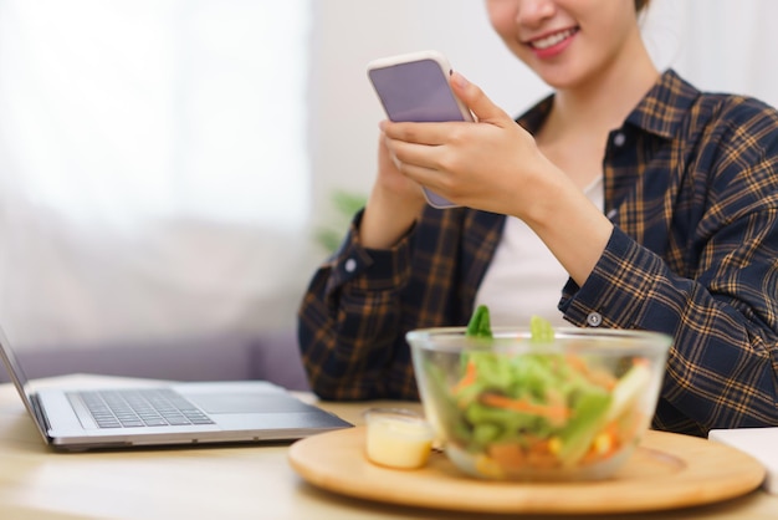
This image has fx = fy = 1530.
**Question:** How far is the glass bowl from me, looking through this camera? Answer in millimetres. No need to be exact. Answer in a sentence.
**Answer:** It's roughly 989 mm from the lens.

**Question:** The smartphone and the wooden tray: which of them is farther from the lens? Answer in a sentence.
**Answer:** The farther one is the smartphone.

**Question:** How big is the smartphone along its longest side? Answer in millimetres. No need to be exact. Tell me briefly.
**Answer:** 144 mm.

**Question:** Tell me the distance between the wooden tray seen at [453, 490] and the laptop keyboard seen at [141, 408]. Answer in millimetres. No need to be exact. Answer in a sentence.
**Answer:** The distance is about 522 mm.

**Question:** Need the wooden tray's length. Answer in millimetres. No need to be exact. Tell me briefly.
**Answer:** Probably 325 mm.

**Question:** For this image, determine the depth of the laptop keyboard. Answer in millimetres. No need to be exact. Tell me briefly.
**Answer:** 1456 mm or so.

